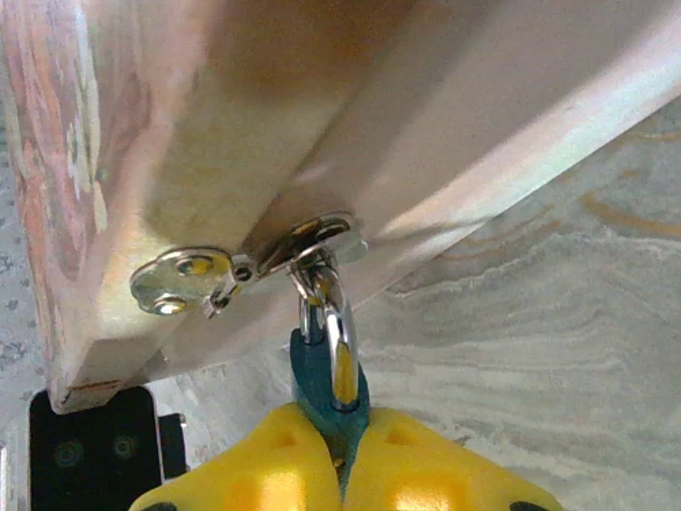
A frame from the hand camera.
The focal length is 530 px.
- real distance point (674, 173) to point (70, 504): 18.0 cm.
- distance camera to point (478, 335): 13.2 cm.
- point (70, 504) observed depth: 16.1 cm.
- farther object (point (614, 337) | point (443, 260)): Point (443, 260).
